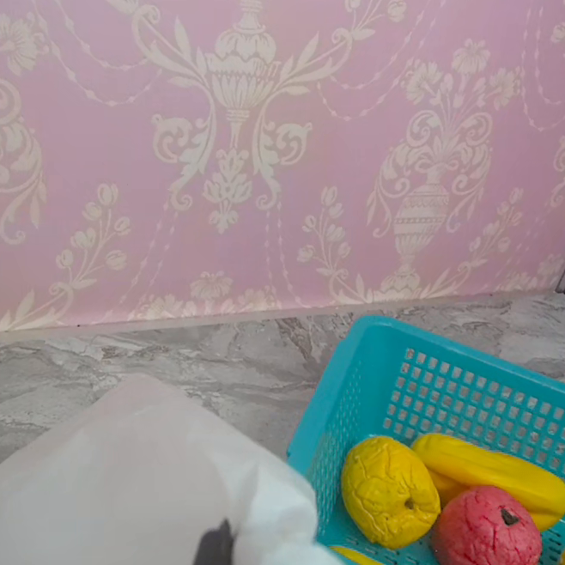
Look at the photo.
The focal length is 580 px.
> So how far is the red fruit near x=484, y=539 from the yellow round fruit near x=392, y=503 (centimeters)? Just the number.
6.8
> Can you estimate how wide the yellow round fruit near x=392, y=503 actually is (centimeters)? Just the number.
7.0
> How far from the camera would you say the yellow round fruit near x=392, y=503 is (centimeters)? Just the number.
44.9
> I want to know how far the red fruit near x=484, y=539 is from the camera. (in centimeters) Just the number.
43.1
